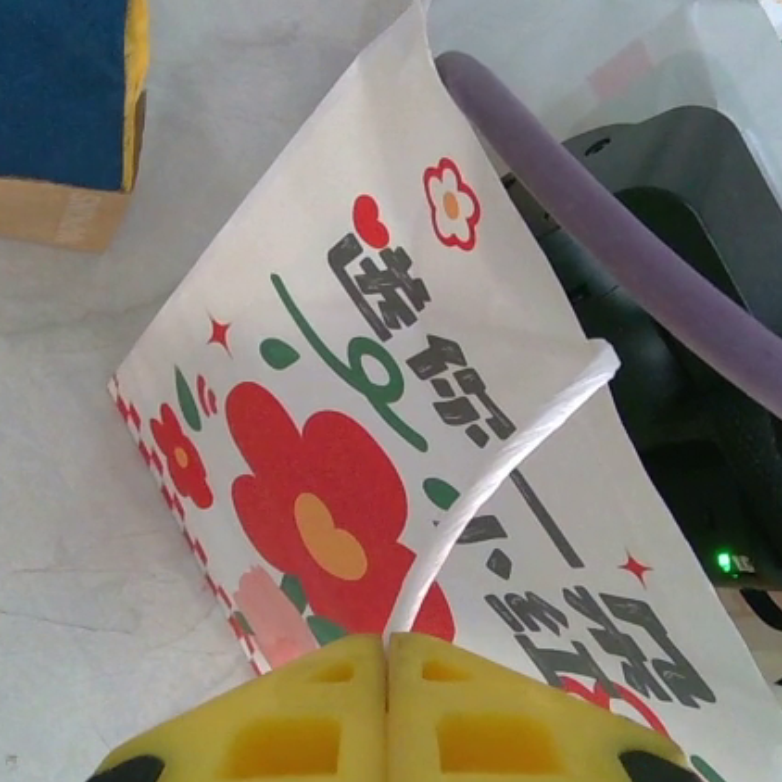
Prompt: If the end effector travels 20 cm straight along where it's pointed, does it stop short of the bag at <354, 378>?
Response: no

